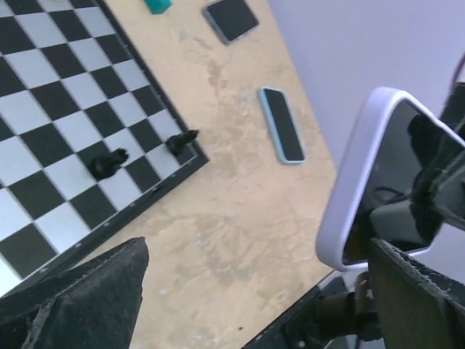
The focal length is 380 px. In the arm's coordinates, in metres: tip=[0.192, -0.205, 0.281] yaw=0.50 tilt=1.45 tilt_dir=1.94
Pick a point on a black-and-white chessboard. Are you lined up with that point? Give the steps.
Black-and-white chessboard: pixel (28, 65)
Going straight down, the gripper lands at: (25, 328)
Gap right in the image ≈ -0.073 m
Gap up in the image ≈ 0.229 m
Image right, in the arm's axes = (cos(yaw), sin(yaw)) = (cos(0.50), sin(0.50)) = (0.878, 0.479)
Image up, in the arm's axes = (-sin(yaw), cos(yaw)) = (-0.479, 0.878)
Move = gap right × image right + gap up × image up = -0.073 × (0.878, 0.479) + 0.229 × (-0.479, 0.878) = (-0.174, 0.166) m
Target = tip + move = (0.192, -0.205) + (-0.174, 0.166) = (0.018, -0.039) m
Distance to move = √((-0.174)² + 0.166²) = 0.240 m
Lined up (within 0.02 m)? 0.240 ≥ 0.02, so no
